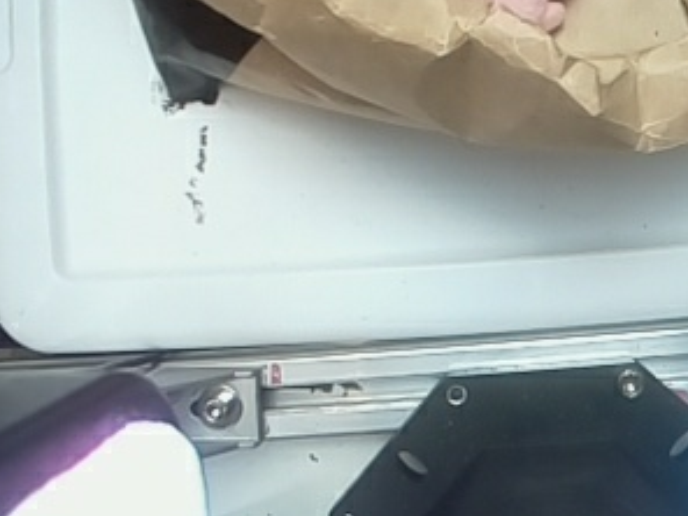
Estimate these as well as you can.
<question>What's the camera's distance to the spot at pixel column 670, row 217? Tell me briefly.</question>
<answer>The spot at pixel column 670, row 217 sits 0.269 meters from the camera.</answer>
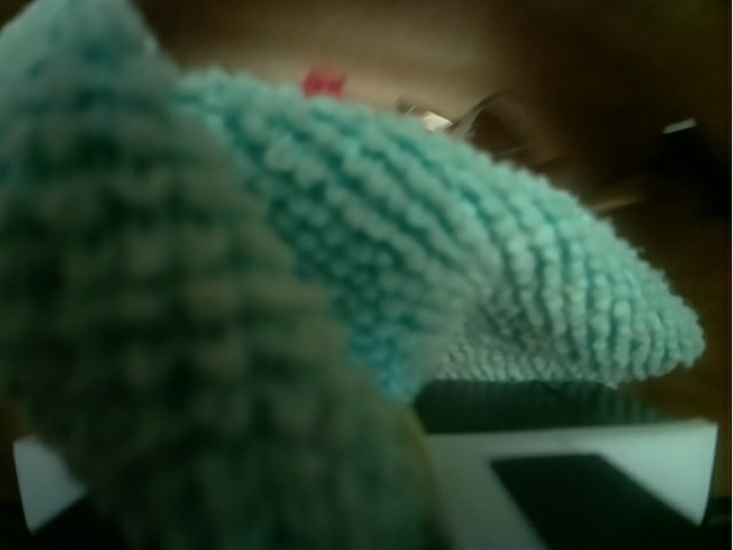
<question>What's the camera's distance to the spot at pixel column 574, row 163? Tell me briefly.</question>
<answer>The spot at pixel column 574, row 163 sits 0.135 meters from the camera.</answer>
